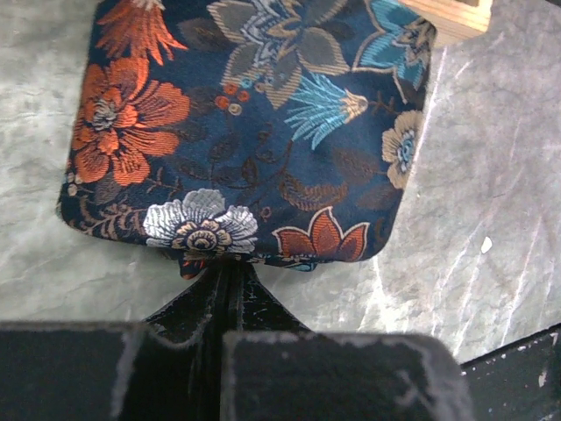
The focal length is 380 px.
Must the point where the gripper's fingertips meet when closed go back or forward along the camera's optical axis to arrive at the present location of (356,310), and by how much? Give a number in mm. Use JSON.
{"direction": "forward", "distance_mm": 43}

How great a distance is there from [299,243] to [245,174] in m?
0.022

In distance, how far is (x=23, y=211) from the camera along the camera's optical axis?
0.114 meters

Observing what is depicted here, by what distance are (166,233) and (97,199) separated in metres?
0.019

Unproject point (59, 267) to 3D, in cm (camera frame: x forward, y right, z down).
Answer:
(12.1, -7.5, 1.9)

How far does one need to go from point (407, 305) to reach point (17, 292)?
0.181 metres

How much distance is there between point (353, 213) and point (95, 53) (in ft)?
0.243

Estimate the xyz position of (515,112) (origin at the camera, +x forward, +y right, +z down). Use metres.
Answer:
(0.237, 0.140, -0.058)

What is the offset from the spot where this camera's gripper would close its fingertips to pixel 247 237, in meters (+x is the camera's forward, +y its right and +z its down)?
(-0.054, 0.010, -0.012)

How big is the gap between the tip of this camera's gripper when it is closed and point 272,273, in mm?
23

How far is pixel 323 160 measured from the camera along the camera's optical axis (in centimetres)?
9.6

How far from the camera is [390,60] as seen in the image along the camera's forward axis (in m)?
0.097

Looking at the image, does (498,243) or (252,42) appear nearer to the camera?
(252,42)

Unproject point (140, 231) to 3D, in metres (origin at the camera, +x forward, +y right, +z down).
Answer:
(0.090, -0.034, 0.005)

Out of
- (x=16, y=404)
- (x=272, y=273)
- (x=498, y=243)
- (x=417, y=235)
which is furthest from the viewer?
(x=498, y=243)

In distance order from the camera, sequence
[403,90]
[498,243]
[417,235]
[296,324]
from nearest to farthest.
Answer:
1. [296,324]
2. [403,90]
3. [417,235]
4. [498,243]

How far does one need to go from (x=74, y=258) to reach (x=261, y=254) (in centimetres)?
6.8

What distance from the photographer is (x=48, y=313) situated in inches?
4.77

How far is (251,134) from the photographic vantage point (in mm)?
91

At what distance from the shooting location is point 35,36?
110 millimetres

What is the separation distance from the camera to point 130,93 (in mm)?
84

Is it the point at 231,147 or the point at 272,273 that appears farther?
the point at 272,273

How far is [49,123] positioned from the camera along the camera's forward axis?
115 mm

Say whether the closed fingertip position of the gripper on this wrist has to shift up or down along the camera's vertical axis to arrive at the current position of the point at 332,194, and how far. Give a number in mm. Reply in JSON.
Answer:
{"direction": "up", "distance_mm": 22}

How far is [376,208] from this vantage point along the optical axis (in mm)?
102

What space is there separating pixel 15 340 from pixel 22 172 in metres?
0.103
